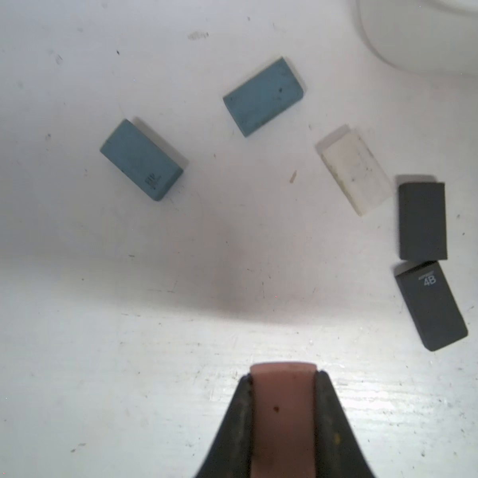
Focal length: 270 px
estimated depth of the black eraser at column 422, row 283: 0.16 m
